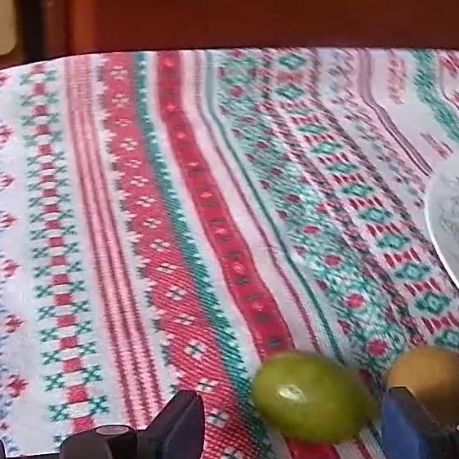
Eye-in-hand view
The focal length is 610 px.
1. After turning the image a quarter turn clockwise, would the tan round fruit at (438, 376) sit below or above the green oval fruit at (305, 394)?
below
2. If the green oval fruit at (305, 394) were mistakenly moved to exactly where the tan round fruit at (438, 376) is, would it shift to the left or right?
right
